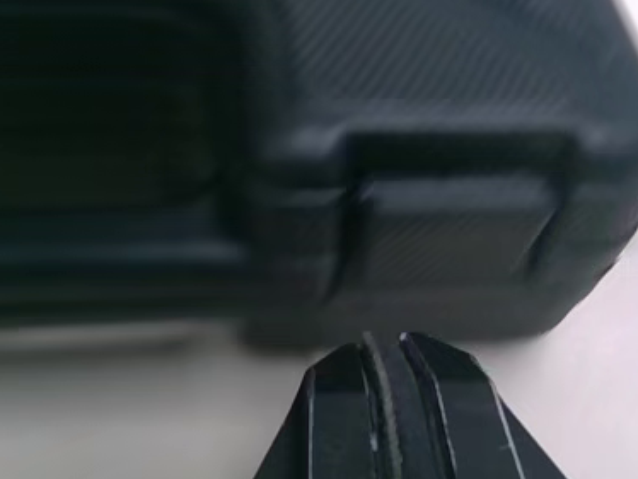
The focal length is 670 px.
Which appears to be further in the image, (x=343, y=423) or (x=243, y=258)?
(x=243, y=258)

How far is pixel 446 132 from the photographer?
9.4cm

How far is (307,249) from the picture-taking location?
0.103 metres

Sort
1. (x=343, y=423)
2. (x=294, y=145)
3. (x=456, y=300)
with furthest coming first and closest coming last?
(x=456, y=300), (x=294, y=145), (x=343, y=423)

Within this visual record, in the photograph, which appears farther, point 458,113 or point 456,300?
point 456,300

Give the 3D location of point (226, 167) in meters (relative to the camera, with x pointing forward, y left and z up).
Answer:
(0.103, 0.014, 0.011)

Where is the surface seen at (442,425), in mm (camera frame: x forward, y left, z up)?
(65, -12, -19)

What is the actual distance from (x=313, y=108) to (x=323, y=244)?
0.83 inches

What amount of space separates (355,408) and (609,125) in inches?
2.35

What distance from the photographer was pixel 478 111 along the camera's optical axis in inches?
3.73

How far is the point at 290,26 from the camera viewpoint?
0.100m

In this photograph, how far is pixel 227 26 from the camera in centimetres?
10.4

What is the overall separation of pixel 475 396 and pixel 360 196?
37 millimetres

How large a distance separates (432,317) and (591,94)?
4.6 centimetres

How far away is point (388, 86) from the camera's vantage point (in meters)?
0.094

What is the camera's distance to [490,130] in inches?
3.74

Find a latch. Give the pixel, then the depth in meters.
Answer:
(456,227), 0.103 meters

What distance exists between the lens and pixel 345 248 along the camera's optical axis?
103 millimetres
